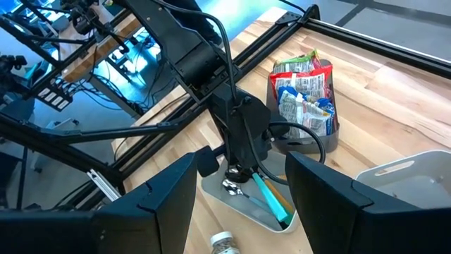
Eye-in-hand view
In my own camera frame, to point at the small jar located at (220, 240) I have to go down.
The fingertips would draw even with the small jar located at (220, 240) after a forward move of 22.9 cm.
In the left-right direction, the small jar located at (220, 240) is displaced from the claw by 1.7 cm to the left.
